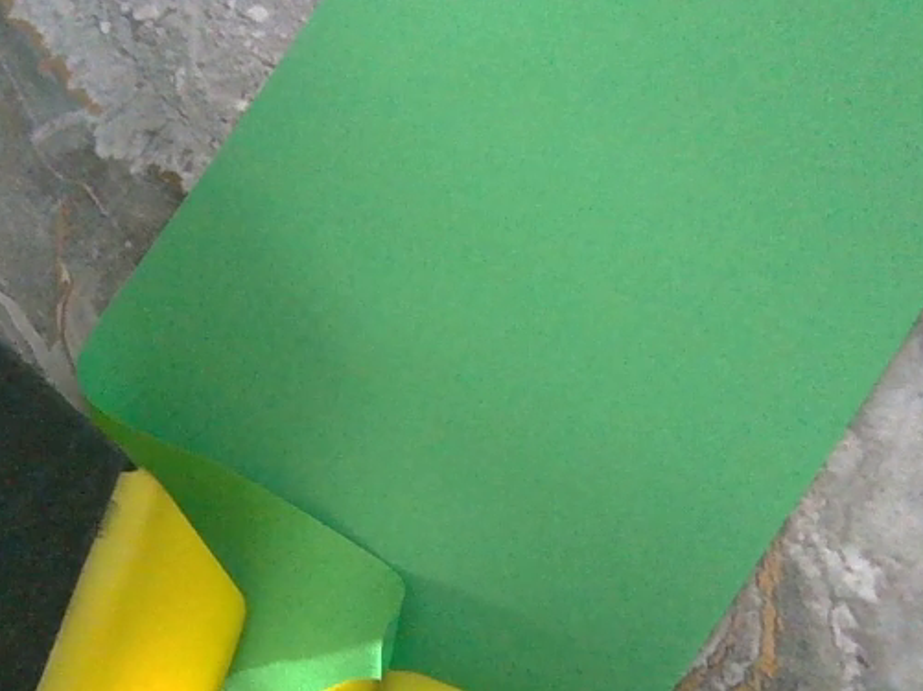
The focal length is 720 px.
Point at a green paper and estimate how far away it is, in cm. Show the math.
Location: (533, 288)
Edges: (279, 68), (835, 439)
Span in pixels = sqrt((835 - 279)**2 + (439 - 68)**2) = 668 px
Physical span ~ 10.1 cm
Distance from the camera = focal length * physical span / span in pixels = 720 * 10.1 / 668 = 10.9 cm
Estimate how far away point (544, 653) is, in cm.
9.3
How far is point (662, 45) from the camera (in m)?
0.10
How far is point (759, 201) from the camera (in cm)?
9.6
